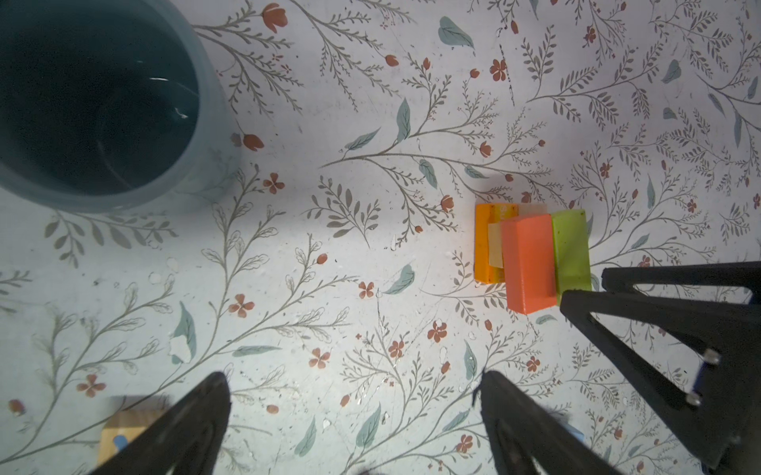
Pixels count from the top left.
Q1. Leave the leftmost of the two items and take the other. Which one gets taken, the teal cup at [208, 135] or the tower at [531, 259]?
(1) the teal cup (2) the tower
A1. 2

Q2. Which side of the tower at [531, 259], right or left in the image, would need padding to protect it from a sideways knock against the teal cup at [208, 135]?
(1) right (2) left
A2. 2

